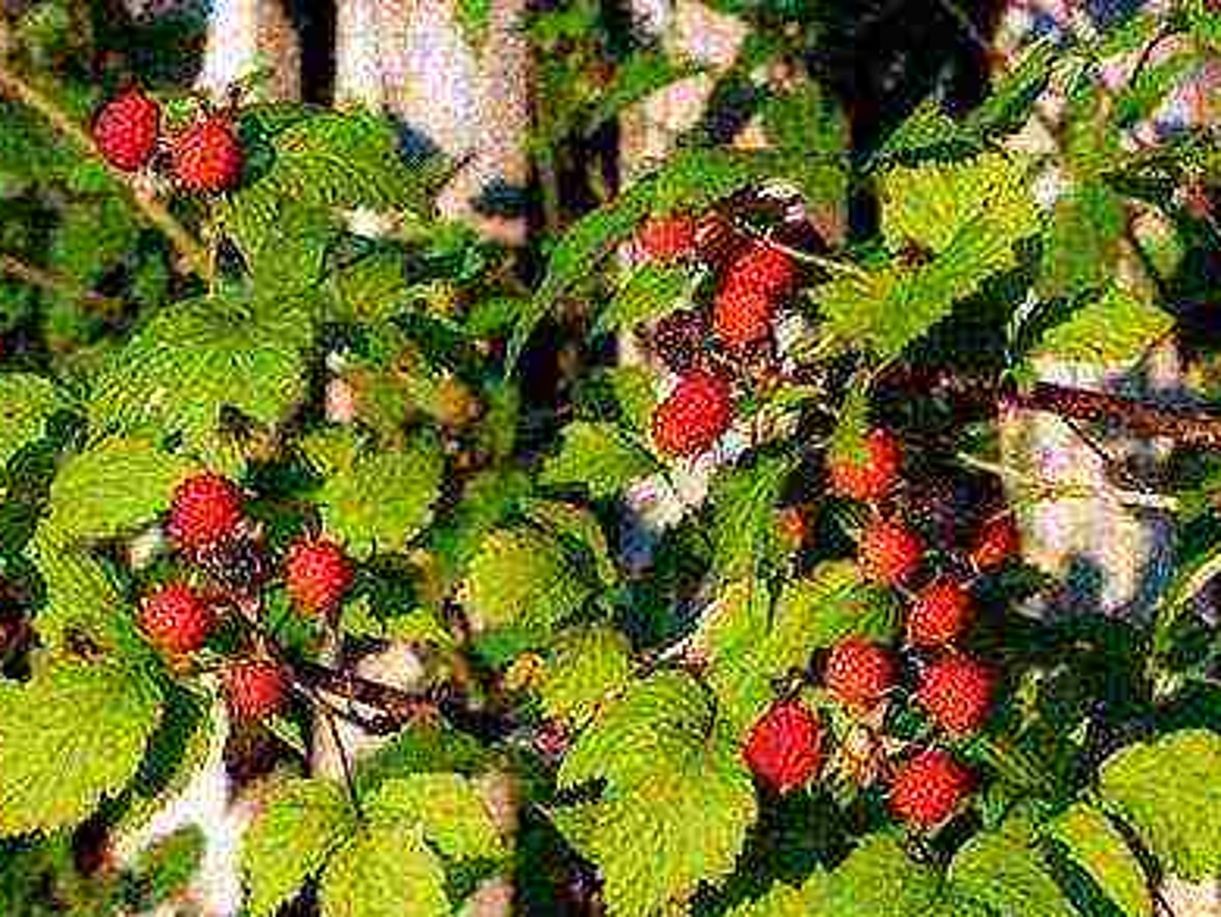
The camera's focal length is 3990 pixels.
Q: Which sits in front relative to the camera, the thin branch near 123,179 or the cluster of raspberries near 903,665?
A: the cluster of raspberries
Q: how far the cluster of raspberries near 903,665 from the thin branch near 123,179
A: 29.5cm
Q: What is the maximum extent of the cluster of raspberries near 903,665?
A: 6.4cm
